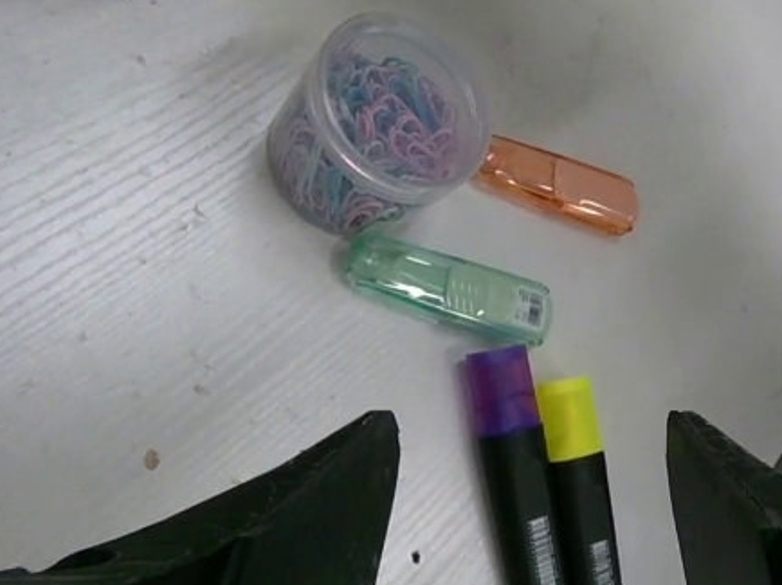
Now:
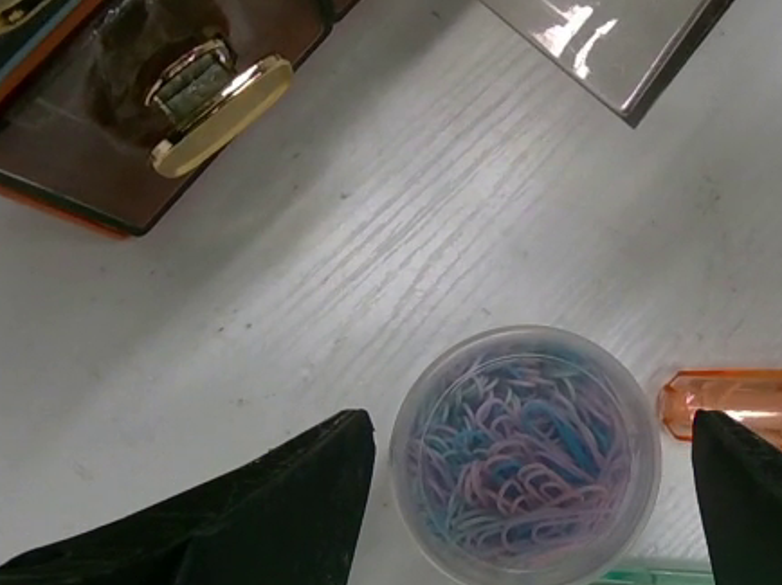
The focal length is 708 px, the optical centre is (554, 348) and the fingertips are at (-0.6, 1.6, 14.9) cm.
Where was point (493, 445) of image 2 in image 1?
[378, 100]
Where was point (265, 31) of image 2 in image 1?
out of view
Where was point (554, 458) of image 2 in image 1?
[410, 113]
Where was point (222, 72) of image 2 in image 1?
out of view
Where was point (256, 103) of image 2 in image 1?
out of view
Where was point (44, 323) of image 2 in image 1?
out of view
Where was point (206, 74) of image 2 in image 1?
out of view
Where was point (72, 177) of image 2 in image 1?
out of view
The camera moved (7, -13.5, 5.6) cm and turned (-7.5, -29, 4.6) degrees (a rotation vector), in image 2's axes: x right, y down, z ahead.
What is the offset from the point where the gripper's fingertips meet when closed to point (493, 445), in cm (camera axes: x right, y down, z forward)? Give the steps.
Same point in image 1: (378, 100)
Lens distortion: small
Corrected for the turn = (378, 100) rotated by (7.5, 29, -4.6) degrees = (720, -9)
Disparity in y = -9 - 445 = -454 px
Pixels from centre = -9 - 348 = -357 px
Depth = (focal length * move down - pixels from centre * move ahead) / disparity = (708 * (-13.5) - (-357) * 5.6) / (-454) = (-9558 - (-1999.2)) / (-454) = -7558.8 / (-454) = 16.6 cm
Right of the camera = (x - centre x) * depth / focal length = (493 - 554) * 16.6 / 708 = -1.4 cm
Down from the camera = (y - centre y) * depth / focal length = (445 - 348) * 16.6 / 708 = 2.3 cm
Offset = (right, down, depth) - fingertips = (-1.4, 2.3, 16.6) - (-0.6, 1.6, 14.9) = (-0.8, 0.7, 1.7) cm
Between the fingers? maybe
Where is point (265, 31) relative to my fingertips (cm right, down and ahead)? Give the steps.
Same point in image 1: out of view, so can't triangulate
Depth by eye: about 17.0 cm
Right of the camera = (x - centre x) * depth / focal length = (265 - 554) * 17.0 / 708 = -6.9 cm
Down from the camera = (y - centre y) * depth / focal length = (31 - 348) * 17.0 / 708 = -7.6 cm
Offset = (right, down, depth) - fingertips = (-6.9, -7.6, 17.0) - (-0.6, 1.6, 14.9) = (-6.3, -9.2, 2.1) cm
Between the fingers? no
